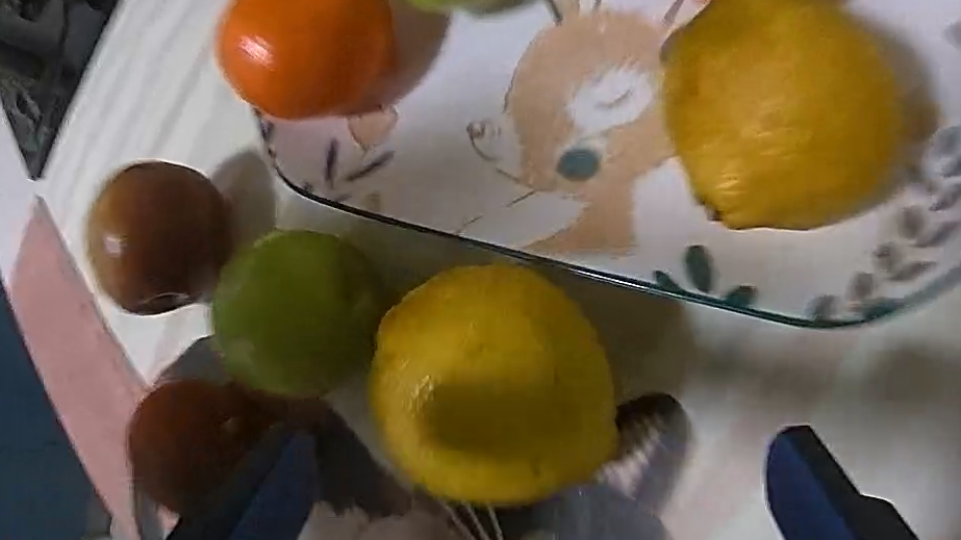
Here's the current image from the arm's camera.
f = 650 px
**Question:** Suppose a cable pulls the brown fruit seen at <158, 225> and the yellow lemon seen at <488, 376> toward the lens at the same speed. Does the yellow lemon arrive first?
**Answer:** Yes.

**Question:** If this image were projected onto a thin translucent screen, which side of the brown fruit seen at <158, 225> would the yellow lemon seem to be on, right or left, to someone standing behind the screen?
**Answer:** Left.

**Question:** Which object has less sideways clearance from the picture's right border, the brown fruit seen at <158, 225> or the yellow lemon?
**Answer:** The yellow lemon.

**Question:** Cropping away the lower part of the picture bit by bit, which of the yellow lemon or the brown fruit seen at <158, 225> is the last to remain?
**Answer:** The brown fruit.

